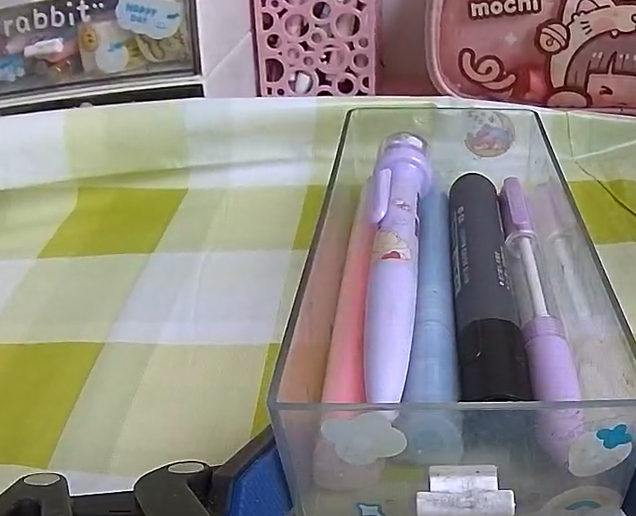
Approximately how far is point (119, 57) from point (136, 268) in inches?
4.02

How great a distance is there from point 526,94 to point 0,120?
268 mm

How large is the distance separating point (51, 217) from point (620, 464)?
0.27 m

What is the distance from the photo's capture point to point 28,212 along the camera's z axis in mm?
301

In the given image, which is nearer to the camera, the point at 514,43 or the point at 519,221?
the point at 519,221

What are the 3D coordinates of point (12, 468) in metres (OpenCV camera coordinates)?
(-0.089, 0.057, 0.168)

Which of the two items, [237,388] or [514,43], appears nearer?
[237,388]

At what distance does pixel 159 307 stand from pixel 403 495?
12.6 cm

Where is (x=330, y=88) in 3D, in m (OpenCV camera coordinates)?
(0.005, -0.098, 0.379)

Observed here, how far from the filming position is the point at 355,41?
36.1 centimetres

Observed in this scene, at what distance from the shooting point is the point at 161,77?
28.9cm

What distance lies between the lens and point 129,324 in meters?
0.22

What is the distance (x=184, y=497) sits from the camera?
9.0 centimetres

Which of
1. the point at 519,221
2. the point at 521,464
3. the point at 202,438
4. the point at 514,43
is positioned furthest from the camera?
the point at 514,43

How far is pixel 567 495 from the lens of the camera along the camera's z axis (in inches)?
4.92

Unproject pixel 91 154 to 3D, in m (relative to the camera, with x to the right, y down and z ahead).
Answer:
(-0.103, -0.046, 0.285)

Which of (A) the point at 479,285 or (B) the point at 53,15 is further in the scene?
(B) the point at 53,15

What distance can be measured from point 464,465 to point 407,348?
0.142 ft

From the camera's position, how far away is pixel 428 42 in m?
0.34

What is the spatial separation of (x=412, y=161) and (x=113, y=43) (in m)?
0.15

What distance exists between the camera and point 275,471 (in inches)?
5.04

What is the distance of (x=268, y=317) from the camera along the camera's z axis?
0.716 feet

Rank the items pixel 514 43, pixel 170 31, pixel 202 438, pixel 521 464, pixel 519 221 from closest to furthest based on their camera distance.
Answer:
pixel 521 464, pixel 202 438, pixel 519 221, pixel 170 31, pixel 514 43
